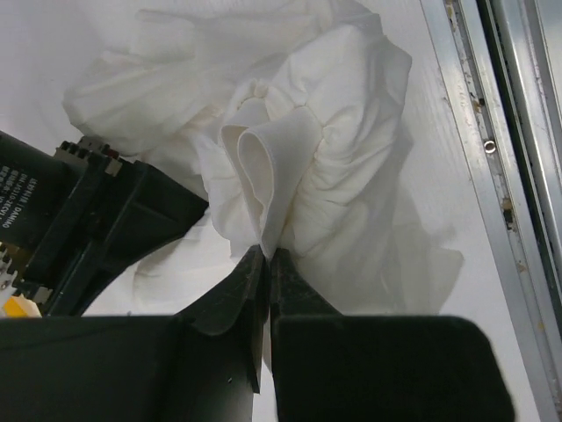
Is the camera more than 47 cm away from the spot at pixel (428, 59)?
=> no
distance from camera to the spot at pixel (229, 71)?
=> 23.8 cm
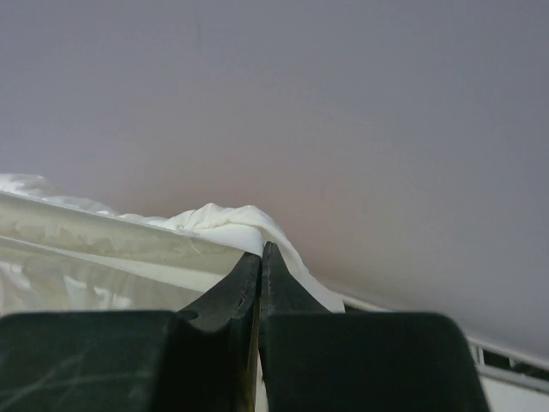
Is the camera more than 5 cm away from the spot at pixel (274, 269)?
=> yes
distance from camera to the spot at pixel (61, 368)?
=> 3.1 cm
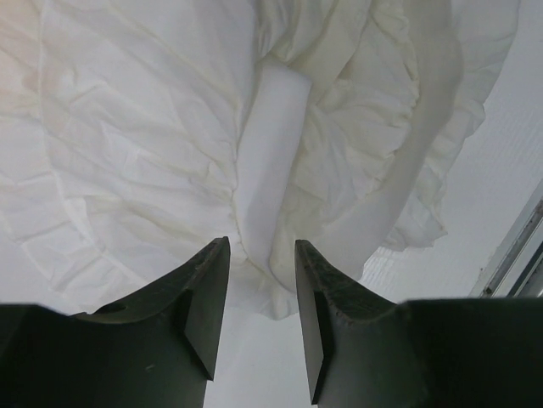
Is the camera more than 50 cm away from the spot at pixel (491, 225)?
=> no
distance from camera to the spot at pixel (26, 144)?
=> 26.8 cm
